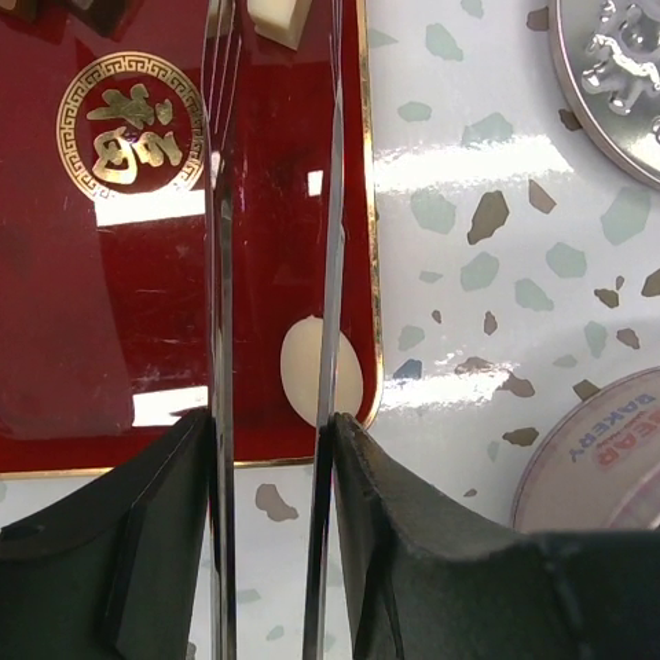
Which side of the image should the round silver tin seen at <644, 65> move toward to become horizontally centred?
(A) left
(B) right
A
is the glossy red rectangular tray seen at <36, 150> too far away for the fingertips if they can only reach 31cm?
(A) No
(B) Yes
A
